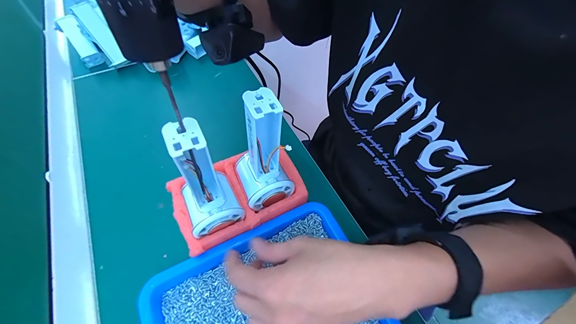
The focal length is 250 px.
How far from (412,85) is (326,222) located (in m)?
0.169

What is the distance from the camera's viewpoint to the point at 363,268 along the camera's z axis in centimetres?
17.9

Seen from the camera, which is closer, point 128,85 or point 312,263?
point 312,263

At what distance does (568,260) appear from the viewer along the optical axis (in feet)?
0.683

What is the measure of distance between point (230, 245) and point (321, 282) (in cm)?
13.4

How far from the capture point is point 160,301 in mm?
256

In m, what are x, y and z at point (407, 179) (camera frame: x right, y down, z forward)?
(0.144, 0.021, 0.301)

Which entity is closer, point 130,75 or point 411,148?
point 411,148

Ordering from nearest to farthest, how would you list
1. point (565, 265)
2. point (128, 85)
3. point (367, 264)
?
point (367, 264)
point (565, 265)
point (128, 85)

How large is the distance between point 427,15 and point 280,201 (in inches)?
8.57

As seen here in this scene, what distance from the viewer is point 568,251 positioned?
20.8cm

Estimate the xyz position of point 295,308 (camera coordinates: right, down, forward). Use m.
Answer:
(0.005, 0.102, 0.174)

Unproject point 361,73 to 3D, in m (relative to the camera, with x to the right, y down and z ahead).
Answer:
(0.082, -0.098, 0.278)

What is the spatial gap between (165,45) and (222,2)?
110mm

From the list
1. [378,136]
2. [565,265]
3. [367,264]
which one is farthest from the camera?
[378,136]

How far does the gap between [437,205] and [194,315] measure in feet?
0.940

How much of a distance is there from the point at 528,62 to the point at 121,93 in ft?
1.823

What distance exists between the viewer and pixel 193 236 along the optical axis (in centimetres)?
26.1

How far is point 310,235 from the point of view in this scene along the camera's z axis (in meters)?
0.295

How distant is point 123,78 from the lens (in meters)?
0.469

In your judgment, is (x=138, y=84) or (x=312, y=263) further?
(x=138, y=84)

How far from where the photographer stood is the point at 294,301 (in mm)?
174

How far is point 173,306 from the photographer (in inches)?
10.00
